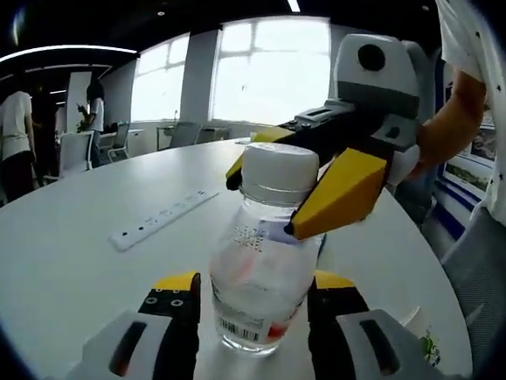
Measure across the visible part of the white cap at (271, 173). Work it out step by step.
Real size ≈ 3.0 cm
Edge pixels: (242, 168), (315, 181)
Apparent size = √((315 − 242)² + (181 − 168)²) = 74 px
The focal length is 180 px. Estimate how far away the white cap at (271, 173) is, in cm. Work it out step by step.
Distance = focal length × real size / apparent size = 180 × 3.0 / 74 = 7.3 cm
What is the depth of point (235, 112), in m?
2.600
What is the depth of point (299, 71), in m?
2.066
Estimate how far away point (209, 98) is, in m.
2.585
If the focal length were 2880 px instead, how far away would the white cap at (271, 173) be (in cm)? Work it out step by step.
Distance = focal length × real size / apparent size = 2880 × 3.0 / 74 = 116.8 cm
